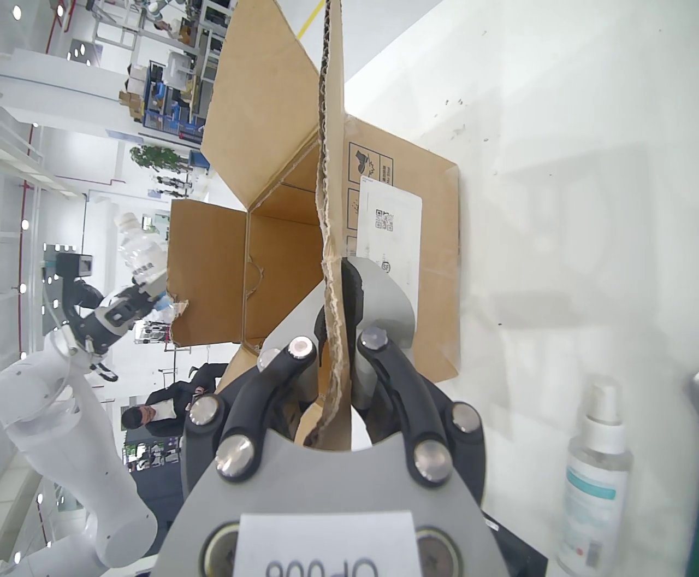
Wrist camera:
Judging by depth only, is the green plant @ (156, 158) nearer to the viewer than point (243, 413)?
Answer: no
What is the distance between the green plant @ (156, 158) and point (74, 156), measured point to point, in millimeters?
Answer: Roughly 1522 mm in a straight line.
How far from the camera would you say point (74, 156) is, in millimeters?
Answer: Somewhere near 4780 mm.
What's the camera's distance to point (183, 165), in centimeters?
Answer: Approximately 550.8 cm.
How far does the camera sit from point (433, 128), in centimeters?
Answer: Maybe 32.1 cm.
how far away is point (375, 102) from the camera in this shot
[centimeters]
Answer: Somewhere near 41.9 cm.
